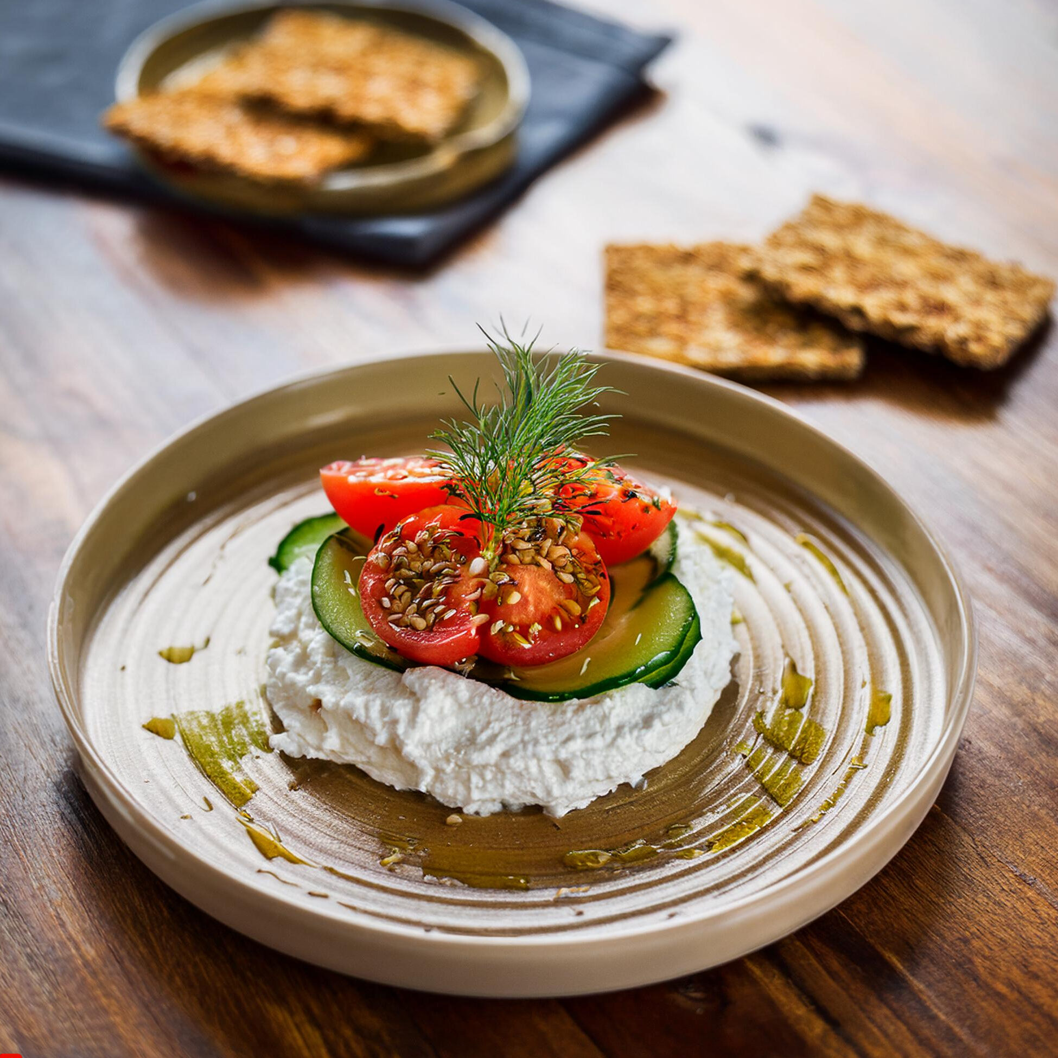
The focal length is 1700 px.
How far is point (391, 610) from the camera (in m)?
0.38
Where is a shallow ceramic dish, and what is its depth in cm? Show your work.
Position in the image: (525, 867)
Edge pixels: (55, 682), (963, 714)
Size in the image = √((963 − 55)² + (714 − 682)²) = 909 px
Actual size ≈ 20.5 cm
Distance from the camera = focal length × actual size ÷ size in the image = 1700 × 20.5 ÷ 909 = 38.3 cm
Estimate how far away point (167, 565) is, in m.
0.44
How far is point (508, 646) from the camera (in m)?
0.37
